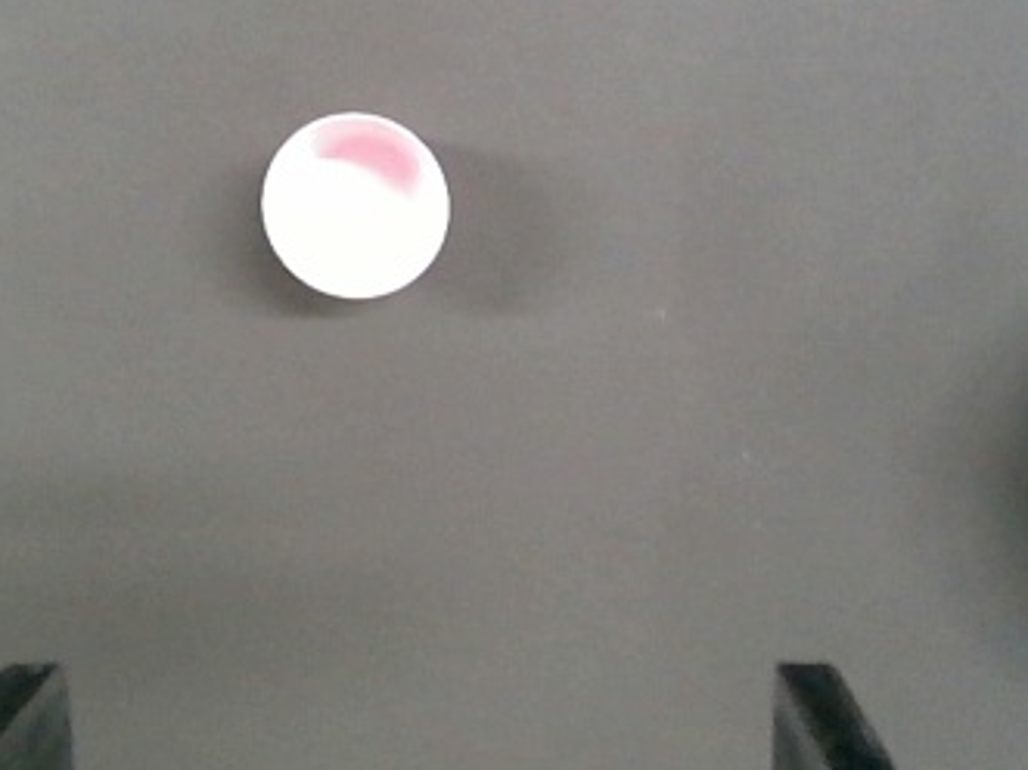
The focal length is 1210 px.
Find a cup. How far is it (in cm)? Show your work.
Location: (355, 206)
Edge pixels: (262, 206), (448, 206)
Span in pixels = 448 - 262 = 186 px
Real span: about 7.8 cm
Depth = focal length * real span / span in pixels = 1210 * 7.8 / 186 = 50.7 cm
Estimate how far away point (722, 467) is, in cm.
60.6
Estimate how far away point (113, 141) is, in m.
0.563
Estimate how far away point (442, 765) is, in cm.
62.1
